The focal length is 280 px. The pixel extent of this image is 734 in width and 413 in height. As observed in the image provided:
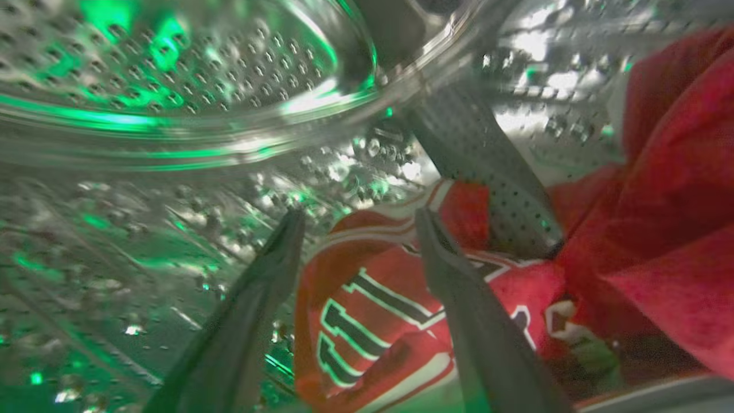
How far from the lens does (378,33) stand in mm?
269

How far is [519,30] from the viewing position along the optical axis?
0.247 m

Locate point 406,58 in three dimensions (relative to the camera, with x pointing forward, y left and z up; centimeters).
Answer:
(29.3, -4.3, 14.6)

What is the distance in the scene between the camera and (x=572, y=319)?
0.435 ft

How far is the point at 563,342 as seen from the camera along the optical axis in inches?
5.22

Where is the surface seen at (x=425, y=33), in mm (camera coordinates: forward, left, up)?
(277, -60, 163)

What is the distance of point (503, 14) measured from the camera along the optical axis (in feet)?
0.824

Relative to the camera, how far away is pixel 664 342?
0.111 metres

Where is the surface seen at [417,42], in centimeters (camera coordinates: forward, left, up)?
(28.2, -5.2, 15.7)

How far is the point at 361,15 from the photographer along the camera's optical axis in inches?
10.07

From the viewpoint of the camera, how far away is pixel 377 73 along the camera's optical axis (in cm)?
29.5

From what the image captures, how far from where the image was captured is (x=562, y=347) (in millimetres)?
132
